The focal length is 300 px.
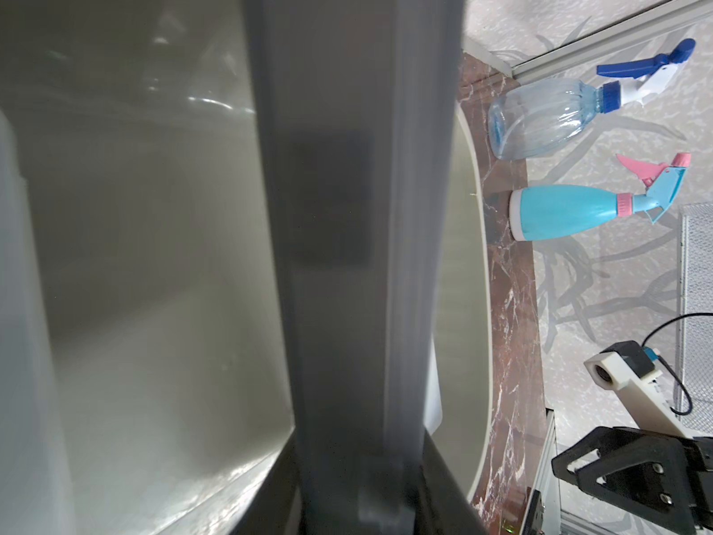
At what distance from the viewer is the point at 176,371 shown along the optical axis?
124 mm

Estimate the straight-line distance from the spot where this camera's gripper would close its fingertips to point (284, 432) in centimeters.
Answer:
8.5

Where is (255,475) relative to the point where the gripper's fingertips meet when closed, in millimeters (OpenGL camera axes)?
(-51, -47, -55)

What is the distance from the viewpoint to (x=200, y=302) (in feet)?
0.43

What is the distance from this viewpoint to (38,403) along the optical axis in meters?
0.10

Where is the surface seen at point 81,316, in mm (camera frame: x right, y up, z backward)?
(-93, -16, -102)

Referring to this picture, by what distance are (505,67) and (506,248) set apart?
0.30m

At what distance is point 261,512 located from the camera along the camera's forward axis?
6.1cm

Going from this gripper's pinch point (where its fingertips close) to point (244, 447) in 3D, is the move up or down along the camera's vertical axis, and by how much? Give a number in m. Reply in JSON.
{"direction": "down", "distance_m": 0.032}

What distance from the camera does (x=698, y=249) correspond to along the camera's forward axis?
494 millimetres

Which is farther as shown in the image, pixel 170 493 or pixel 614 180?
pixel 614 180

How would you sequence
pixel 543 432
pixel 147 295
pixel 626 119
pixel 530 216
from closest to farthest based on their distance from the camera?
pixel 147 295, pixel 530 216, pixel 626 119, pixel 543 432

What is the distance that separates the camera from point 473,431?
0.23 meters

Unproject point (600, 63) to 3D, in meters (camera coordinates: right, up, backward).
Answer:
(0.435, 0.341, -0.524)

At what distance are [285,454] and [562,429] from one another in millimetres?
920

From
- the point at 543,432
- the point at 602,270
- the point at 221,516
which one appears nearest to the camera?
the point at 221,516

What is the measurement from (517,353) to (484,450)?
0.34 m

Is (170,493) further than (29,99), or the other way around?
(170,493)

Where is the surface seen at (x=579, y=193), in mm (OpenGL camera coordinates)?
(330, 102, -438)

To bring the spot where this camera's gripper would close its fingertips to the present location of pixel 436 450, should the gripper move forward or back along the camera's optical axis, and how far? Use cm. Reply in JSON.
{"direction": "back", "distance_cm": 1.8}

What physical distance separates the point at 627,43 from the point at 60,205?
2.455 feet

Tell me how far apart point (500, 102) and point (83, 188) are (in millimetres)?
477

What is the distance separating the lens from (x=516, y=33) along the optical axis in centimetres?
44.4

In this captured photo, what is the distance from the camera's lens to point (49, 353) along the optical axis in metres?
0.10

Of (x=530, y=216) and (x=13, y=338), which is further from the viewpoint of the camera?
(x=530, y=216)

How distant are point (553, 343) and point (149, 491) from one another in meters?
0.81

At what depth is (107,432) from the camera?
108mm
